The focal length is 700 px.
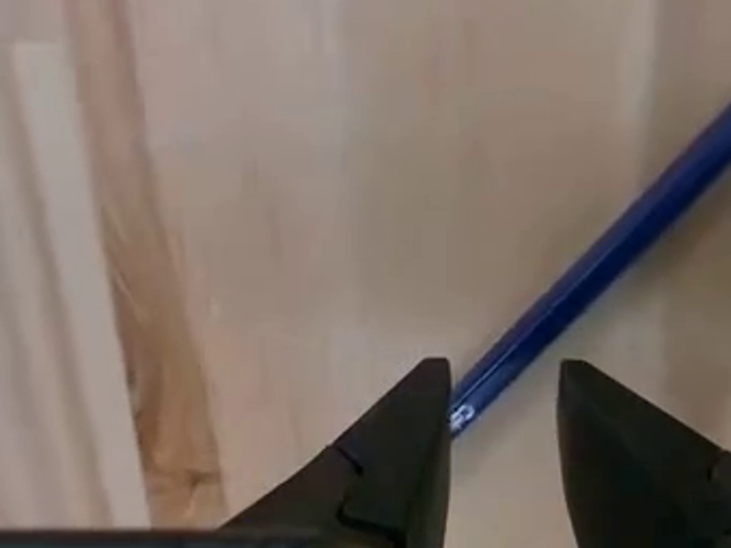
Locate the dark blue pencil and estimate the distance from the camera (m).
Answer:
[706,147], 0.109 m

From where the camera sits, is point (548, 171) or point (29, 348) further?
point (29, 348)

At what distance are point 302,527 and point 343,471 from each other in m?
0.011

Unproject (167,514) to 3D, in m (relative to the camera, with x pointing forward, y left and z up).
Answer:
(0.144, 0.039, -0.048)

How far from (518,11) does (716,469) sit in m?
0.075

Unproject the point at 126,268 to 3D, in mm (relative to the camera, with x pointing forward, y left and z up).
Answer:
(128, 41, 1)

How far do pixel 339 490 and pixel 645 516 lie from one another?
3.0cm

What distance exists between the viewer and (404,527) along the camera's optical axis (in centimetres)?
6.5

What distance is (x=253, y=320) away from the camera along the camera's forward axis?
129mm

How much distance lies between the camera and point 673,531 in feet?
0.194

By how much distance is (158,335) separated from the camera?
0.131 m

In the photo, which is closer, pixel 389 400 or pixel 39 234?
pixel 389 400

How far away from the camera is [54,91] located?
0.120m

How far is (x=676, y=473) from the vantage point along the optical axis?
6.5cm

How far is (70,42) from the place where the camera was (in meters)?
0.117

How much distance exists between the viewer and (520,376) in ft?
0.416

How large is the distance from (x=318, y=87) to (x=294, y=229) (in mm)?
24

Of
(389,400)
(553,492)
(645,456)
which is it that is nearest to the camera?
(645,456)
